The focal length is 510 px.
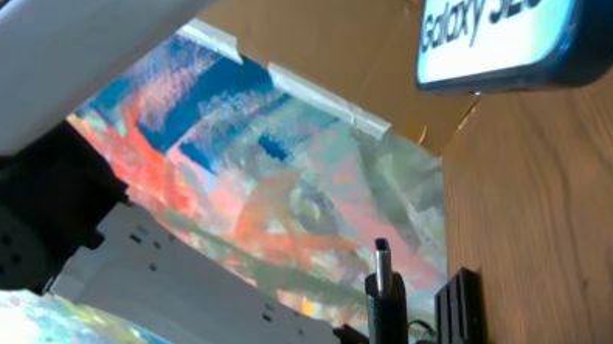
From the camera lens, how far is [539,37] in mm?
58

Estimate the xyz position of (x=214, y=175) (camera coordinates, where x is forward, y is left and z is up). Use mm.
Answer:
(1046, 179, -9)

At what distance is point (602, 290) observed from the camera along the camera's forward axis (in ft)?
1.184

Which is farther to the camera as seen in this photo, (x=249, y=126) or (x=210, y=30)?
(x=249, y=126)

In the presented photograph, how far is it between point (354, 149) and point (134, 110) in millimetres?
417

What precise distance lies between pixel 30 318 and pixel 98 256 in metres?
1.372

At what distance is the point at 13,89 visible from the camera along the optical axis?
27.5 cm

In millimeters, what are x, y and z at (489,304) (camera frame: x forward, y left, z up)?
(509, -195, -141)

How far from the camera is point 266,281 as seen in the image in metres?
1.188

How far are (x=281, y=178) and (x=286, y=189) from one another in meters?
0.027

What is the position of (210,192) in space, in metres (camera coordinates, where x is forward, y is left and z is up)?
(1.072, 0.193, -0.044)

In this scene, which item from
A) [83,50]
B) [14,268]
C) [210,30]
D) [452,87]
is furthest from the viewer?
[210,30]

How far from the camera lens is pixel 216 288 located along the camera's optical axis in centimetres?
35.9

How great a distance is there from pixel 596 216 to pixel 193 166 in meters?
0.794

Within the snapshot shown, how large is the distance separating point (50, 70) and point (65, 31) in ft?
0.077

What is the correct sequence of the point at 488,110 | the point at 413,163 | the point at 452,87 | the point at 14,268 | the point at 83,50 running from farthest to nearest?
the point at 413,163, the point at 488,110, the point at 14,268, the point at 83,50, the point at 452,87

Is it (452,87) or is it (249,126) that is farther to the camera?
(249,126)

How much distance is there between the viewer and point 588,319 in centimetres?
36.0

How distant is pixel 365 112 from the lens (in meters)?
0.890

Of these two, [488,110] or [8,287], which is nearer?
[8,287]

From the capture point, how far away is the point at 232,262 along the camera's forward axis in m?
1.175

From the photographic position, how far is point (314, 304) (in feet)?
3.937

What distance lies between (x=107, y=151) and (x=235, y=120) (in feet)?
0.923
